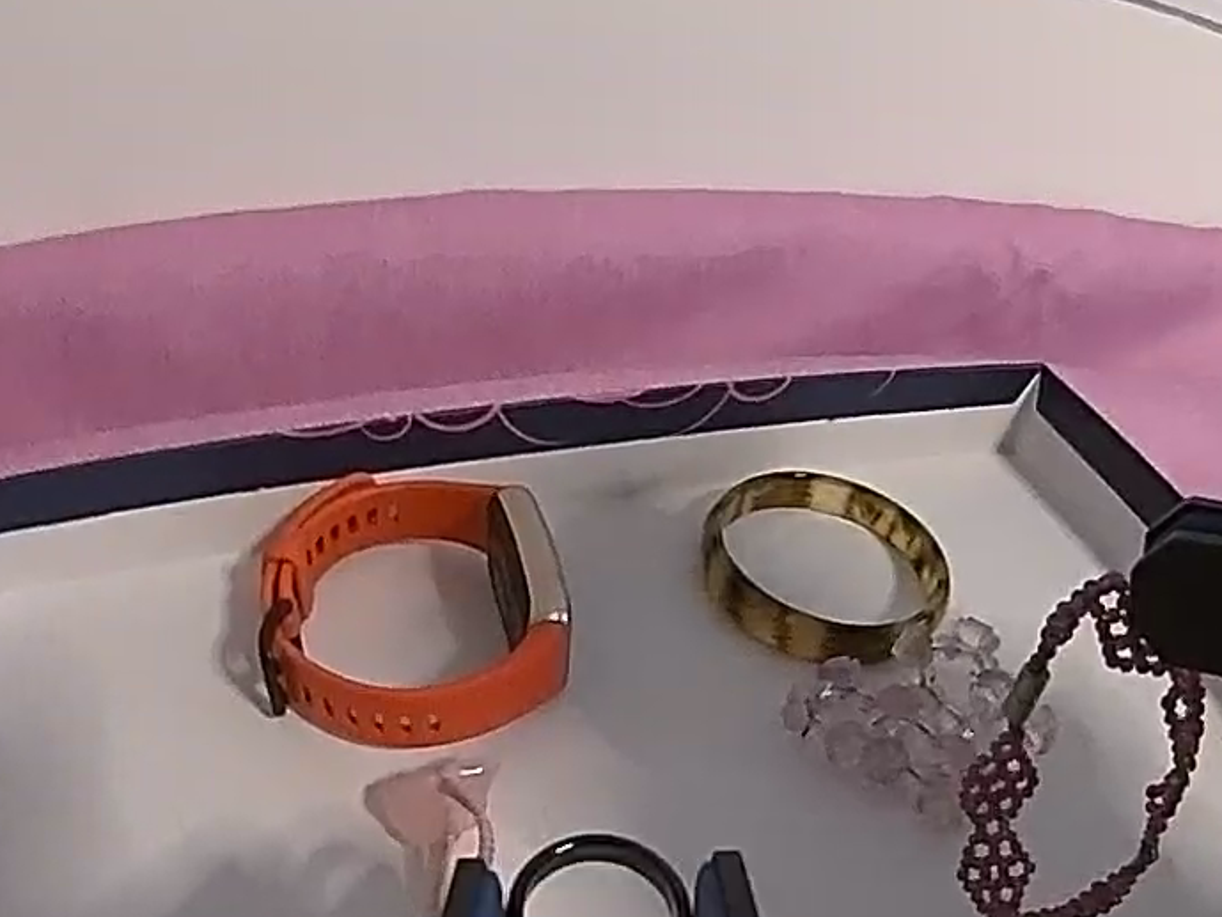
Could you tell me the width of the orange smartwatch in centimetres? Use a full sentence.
The orange smartwatch measures 6.0 centimetres across.

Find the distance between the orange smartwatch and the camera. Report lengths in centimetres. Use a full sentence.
The distance from the camera to the orange smartwatch comes out to 23.8 centimetres.

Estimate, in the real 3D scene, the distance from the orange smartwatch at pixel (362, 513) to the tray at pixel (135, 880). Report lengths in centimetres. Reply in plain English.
Straight-line distance, the orange smartwatch at pixel (362, 513) to the tray at pixel (135, 880): 9.6 centimetres.

